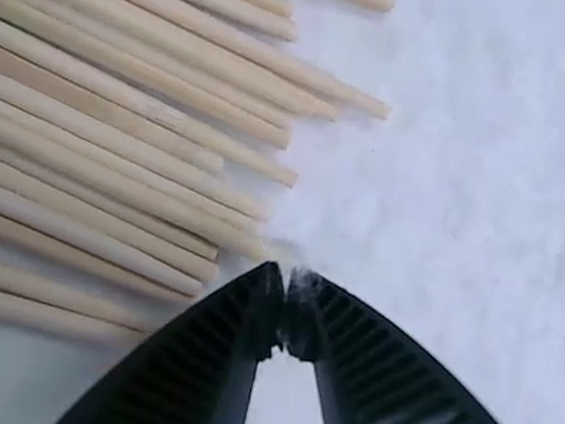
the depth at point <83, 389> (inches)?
6.0 inches.
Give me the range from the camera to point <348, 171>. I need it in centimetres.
Approximately 17.0 centimetres.
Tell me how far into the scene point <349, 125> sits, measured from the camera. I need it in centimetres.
17.2 centimetres from the camera.
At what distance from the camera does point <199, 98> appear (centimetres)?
Roughly 16.1 centimetres.
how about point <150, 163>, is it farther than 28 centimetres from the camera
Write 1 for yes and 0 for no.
0
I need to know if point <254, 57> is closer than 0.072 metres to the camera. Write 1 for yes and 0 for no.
0
